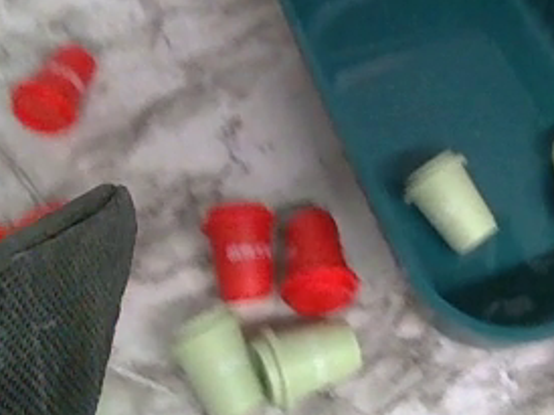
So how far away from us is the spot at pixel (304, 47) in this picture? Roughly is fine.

37 cm.

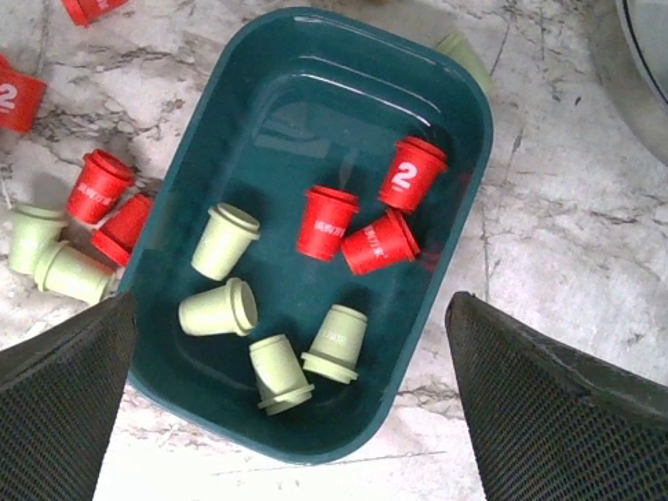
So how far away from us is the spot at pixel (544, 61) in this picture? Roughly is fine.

38 cm.

